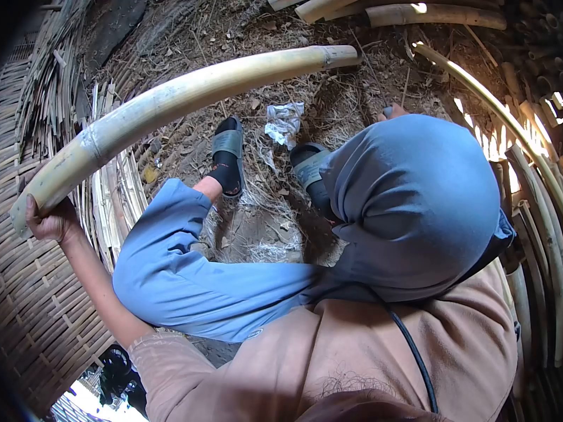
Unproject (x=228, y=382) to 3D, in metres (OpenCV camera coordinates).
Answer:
(-0.072, 0.211, 0.199)

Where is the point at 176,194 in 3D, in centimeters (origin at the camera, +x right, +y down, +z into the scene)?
(-24.7, -3.9, 46.4)

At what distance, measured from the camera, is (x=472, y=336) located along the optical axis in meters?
0.11

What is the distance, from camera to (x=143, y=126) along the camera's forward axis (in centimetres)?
23.1

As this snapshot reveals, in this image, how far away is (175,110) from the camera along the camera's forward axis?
26.0 centimetres

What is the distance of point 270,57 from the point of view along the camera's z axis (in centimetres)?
34.1

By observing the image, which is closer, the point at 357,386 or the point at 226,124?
the point at 357,386

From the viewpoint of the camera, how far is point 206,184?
57.9 centimetres

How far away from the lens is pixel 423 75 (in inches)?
19.23

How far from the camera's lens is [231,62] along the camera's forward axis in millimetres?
298

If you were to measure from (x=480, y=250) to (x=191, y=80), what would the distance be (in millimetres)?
397

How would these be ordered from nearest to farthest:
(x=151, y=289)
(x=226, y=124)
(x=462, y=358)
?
1. (x=462, y=358)
2. (x=151, y=289)
3. (x=226, y=124)

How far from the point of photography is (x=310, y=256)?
2.412 ft

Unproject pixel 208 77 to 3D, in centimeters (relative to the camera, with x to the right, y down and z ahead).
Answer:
(-11.8, -20.8, 27.8)

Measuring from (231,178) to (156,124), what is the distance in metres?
0.44

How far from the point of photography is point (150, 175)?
0.89 meters

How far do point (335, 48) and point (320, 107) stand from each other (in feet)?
0.66

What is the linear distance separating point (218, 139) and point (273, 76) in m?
0.39

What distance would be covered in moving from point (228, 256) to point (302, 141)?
1.688 feet

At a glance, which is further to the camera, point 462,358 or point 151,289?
point 151,289

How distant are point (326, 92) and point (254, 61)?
1.101 ft

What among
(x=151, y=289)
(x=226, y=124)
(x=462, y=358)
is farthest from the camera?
(x=226, y=124)
